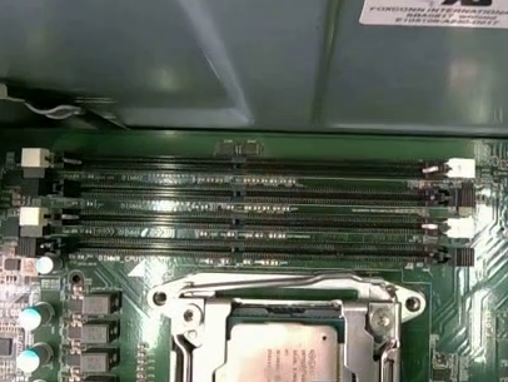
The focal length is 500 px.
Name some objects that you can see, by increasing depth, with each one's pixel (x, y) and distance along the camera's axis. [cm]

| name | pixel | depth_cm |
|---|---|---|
| cylindrical capacitor | [30, 360] | 17.5 |
| cylindrical capacitor | [33, 317] | 17.5 |
| cylindrical capacitor | [49, 263] | 17.6 |

